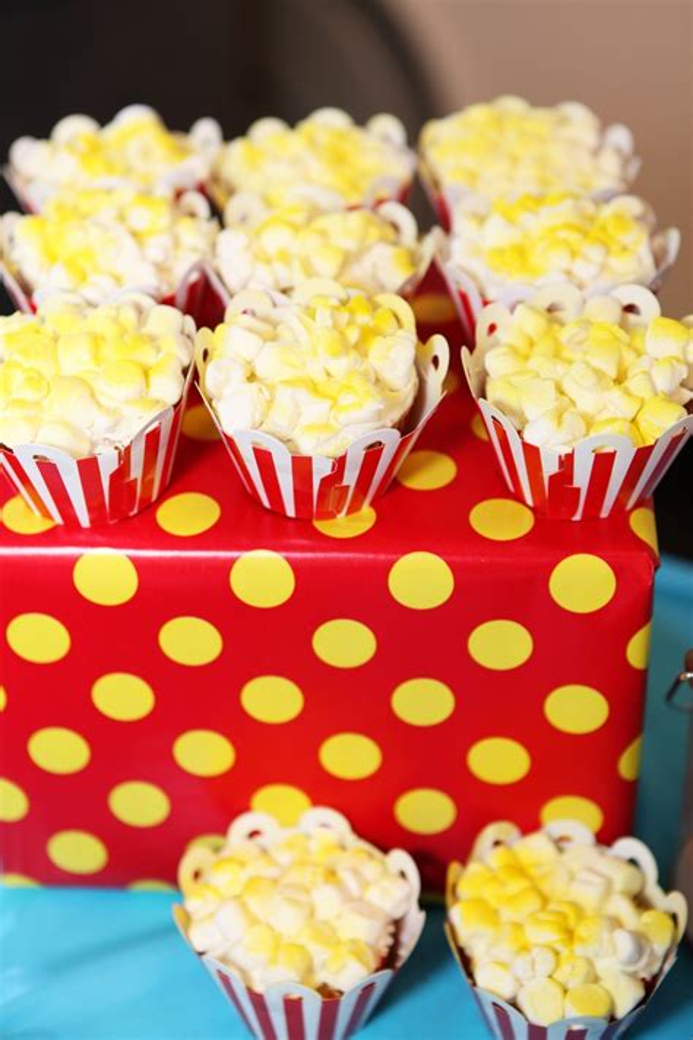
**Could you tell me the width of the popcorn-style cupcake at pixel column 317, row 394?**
That'd be about 2.9 in.

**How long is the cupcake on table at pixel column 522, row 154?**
It's 3.2 in long.

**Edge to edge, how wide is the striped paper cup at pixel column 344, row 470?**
It's about 2.7 in across.

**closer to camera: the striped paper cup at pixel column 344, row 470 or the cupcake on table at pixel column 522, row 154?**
The closer one is the striped paper cup.

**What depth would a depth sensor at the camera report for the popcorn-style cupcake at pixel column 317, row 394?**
Approximately 25.7 in.

